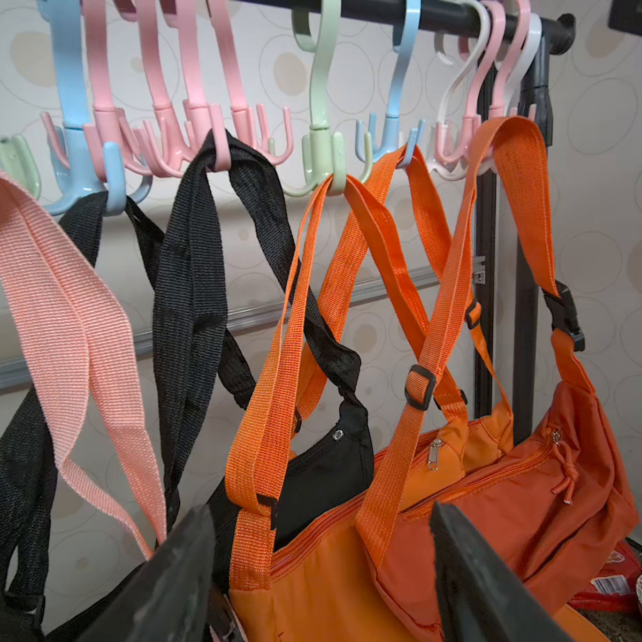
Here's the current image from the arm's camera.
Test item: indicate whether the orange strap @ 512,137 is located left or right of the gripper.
Right
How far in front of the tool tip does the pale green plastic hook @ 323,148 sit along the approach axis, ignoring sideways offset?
~21.8 centimetres
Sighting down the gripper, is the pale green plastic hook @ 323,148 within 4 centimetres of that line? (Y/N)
N
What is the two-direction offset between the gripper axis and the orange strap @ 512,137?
Right by 15.4 centimetres, up by 8.1 centimetres
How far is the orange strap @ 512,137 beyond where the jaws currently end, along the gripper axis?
~25.5 centimetres
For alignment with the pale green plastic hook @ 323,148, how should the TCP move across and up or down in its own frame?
Right by 0.2 centimetres, up by 7.5 centimetres
